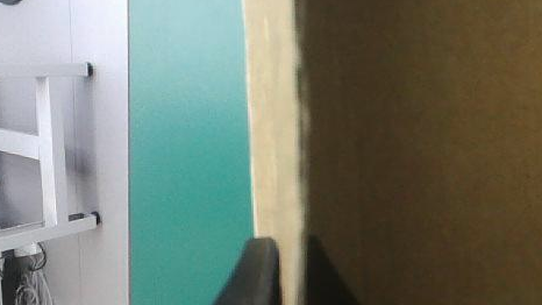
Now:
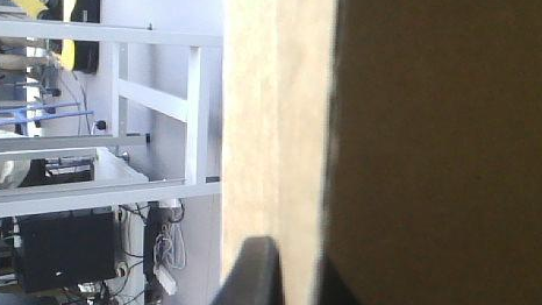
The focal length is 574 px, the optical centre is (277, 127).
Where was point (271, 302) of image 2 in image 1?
on the gripper
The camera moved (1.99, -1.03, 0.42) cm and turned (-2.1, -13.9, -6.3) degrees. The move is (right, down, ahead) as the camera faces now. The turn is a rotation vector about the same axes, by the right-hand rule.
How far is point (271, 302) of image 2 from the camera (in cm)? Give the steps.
Same point in image 1: it moves with the camera, so can't triangulate
Depth ~ 9.3 cm
